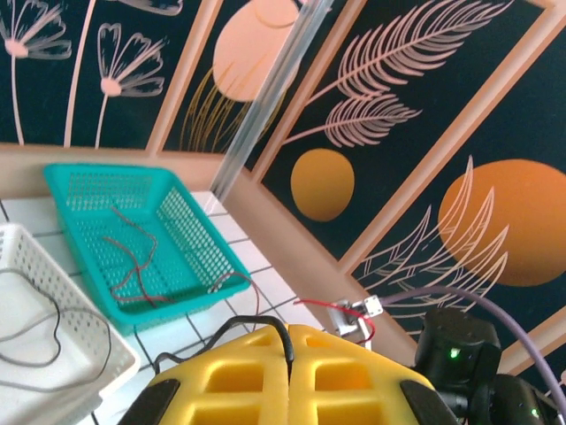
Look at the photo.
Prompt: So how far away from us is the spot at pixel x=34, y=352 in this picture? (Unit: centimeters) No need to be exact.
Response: Maybe 46 centimeters.

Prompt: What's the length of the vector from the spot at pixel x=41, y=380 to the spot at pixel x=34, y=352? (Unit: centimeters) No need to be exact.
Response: About 4 centimeters, straight-line.

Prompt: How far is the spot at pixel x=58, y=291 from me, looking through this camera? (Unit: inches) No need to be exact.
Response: Roughly 19 inches.

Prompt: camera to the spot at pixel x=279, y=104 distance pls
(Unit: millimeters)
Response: About 907 millimeters.

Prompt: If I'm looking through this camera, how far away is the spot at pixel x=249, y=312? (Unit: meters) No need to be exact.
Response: It's about 0.73 meters away.

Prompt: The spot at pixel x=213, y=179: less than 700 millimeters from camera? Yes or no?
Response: No

